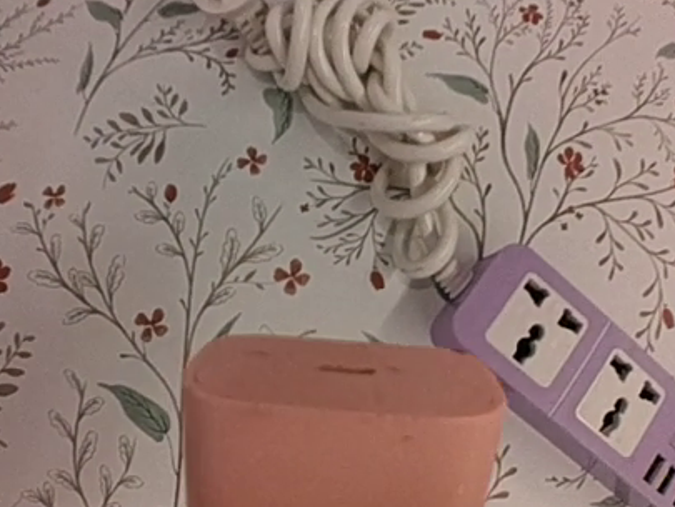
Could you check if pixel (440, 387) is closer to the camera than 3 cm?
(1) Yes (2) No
2
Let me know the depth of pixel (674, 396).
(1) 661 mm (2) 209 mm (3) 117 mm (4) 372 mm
2
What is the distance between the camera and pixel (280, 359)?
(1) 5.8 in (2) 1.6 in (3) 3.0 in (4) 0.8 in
3
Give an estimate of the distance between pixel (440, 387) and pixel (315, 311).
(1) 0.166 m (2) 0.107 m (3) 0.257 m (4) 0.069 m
1
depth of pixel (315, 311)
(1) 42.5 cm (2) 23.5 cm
2
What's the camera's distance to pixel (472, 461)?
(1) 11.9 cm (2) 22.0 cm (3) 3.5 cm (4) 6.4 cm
4
